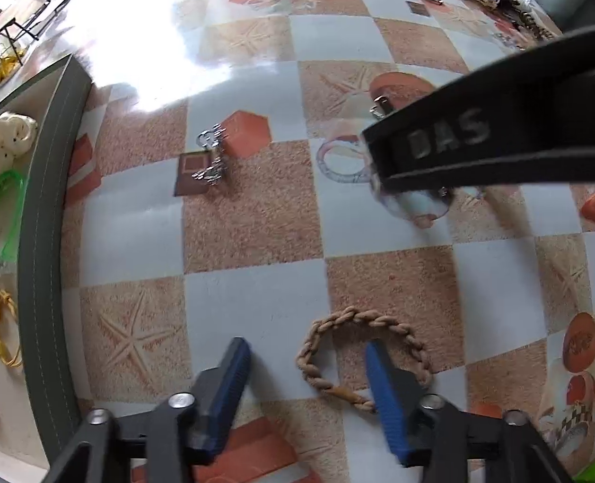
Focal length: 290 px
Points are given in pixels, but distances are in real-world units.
point (544, 323)–point (274, 287) distance ... 6.3 inches
range to point (340, 357) ... 4.7 inches
point (295, 263) distance from lens ... 5.1 inches
point (284, 271) camera distance ... 5.1 inches
point (281, 43) depth from viewpoint ... 6.6 inches
point (274, 287) camera depth ... 5.0 inches
point (544, 323) depth from viewpoint ... 4.8 inches
spatial distance point (284, 271) to point (295, 263) ... 0.2 inches
